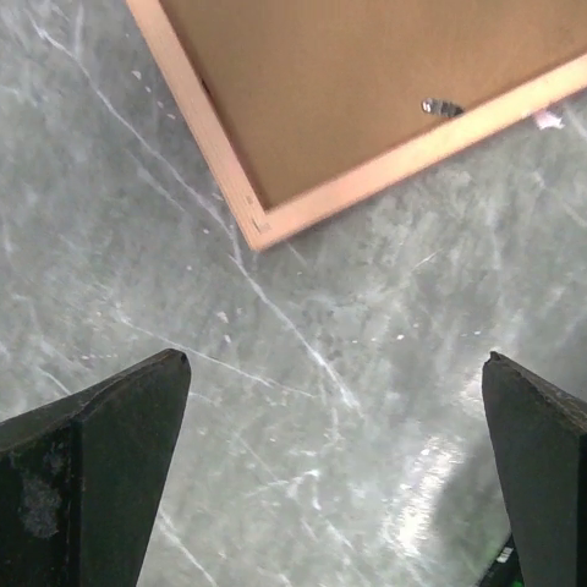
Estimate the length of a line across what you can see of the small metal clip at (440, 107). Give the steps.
Real size ≈ 2.3 cm
Opposite edges: (421, 104), (463, 112)
Apparent size = √((463 − 421)² + (112 − 104)²) = 43 px
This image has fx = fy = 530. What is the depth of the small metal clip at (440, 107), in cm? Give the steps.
Distance = focal length × real size ÷ apparent size = 530 × 2.3 ÷ 43 = 28.3 cm
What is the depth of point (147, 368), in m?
0.122
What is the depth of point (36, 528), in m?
0.078
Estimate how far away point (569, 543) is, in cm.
8.9
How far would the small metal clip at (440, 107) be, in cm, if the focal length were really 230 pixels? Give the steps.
Distance = focal length × real size ÷ apparent size = 230 × 2.3 ÷ 43 = 12.3 cm
